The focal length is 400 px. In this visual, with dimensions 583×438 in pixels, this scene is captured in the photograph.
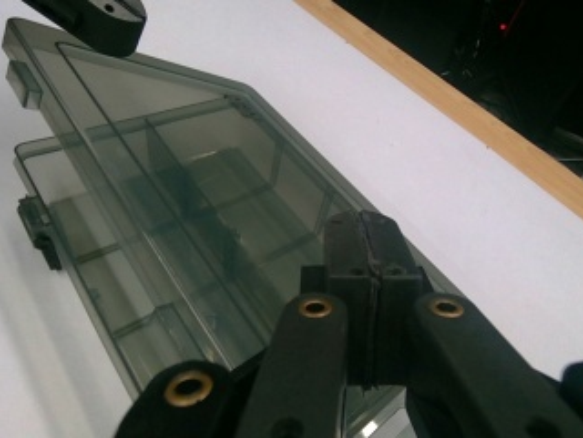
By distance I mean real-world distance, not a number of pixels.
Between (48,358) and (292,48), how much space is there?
34.7 centimetres

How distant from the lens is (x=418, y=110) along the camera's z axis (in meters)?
0.374

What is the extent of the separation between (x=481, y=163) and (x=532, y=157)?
10.4 centimetres

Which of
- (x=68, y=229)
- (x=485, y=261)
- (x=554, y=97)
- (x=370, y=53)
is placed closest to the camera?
(x=68, y=229)

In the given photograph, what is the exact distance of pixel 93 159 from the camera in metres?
0.155

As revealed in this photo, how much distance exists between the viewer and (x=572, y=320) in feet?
0.788

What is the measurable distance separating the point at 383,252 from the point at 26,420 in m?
0.164

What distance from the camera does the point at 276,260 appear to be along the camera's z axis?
0.230 meters

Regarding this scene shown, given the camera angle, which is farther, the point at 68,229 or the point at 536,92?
the point at 536,92

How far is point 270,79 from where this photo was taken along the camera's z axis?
36.3cm

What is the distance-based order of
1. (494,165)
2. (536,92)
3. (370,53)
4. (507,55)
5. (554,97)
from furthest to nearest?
(507,55) > (536,92) > (554,97) > (370,53) > (494,165)

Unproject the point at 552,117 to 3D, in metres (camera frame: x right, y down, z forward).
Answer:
(0.952, -0.369, 1.362)

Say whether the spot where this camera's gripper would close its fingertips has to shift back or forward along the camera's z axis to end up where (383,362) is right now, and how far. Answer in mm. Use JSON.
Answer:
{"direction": "back", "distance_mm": 33}

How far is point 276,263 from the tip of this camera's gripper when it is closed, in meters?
0.121

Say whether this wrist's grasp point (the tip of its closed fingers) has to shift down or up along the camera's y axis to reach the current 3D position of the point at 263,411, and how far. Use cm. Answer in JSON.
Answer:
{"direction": "down", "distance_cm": 1.7}

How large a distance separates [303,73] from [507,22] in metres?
1.661

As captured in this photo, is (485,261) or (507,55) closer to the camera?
(485,261)

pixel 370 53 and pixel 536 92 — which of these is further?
pixel 536 92

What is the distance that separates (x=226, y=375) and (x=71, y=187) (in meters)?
0.214

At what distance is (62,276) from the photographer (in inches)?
8.16

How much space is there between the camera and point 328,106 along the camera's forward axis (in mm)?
350

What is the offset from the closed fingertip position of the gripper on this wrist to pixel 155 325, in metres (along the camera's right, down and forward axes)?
(-0.083, 0.045, 0.086)

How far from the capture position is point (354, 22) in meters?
0.532

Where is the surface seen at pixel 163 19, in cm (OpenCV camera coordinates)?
(-12.5, -19.6, 39.8)

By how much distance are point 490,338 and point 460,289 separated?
0.199 meters

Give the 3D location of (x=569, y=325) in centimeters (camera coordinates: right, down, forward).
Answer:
(17.7, 6.8, 23.7)

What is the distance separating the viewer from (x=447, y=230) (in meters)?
0.274
